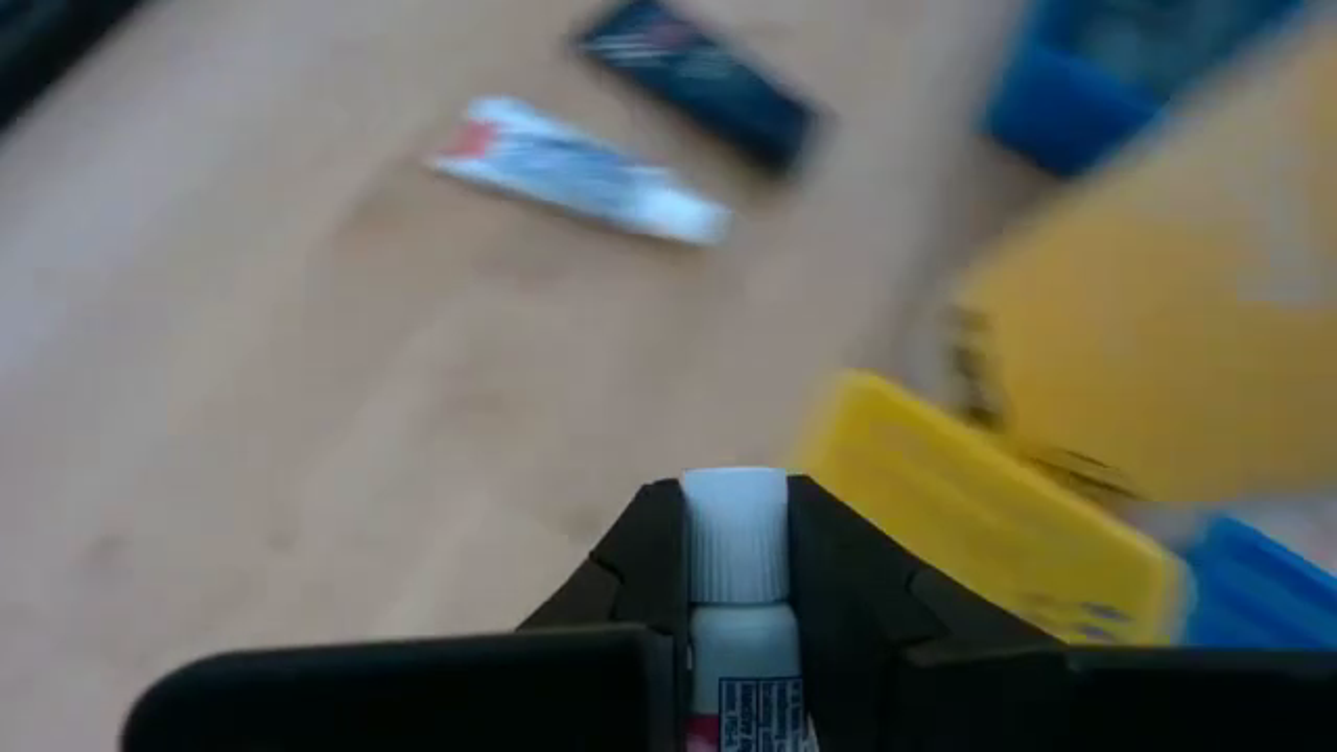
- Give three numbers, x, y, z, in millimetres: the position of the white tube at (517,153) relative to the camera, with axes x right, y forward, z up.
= -58, 249, 85
